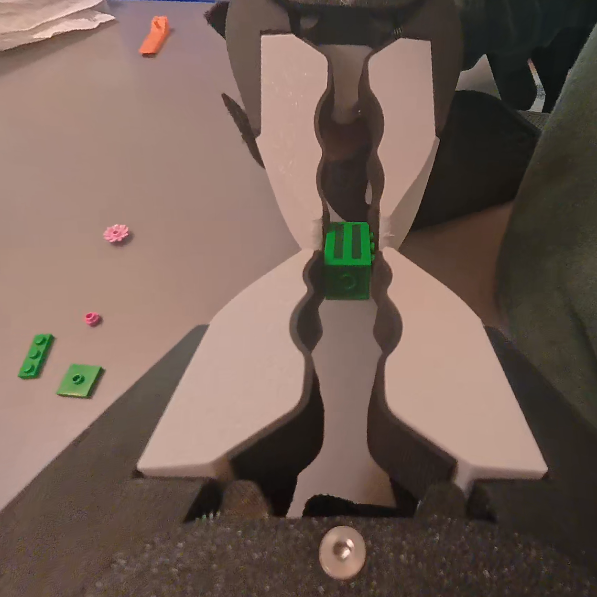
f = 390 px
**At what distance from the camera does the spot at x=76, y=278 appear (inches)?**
About 10.2 in from the camera.

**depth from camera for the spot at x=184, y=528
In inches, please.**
Estimated at 2.2 in.

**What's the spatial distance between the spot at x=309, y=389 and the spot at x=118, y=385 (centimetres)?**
~16.8 cm

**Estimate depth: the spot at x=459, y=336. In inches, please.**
It's roughly 3.4 in from the lens.

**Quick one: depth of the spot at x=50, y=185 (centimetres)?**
Somewhere near 31.2 cm.

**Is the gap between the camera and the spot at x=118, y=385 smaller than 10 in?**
Yes.

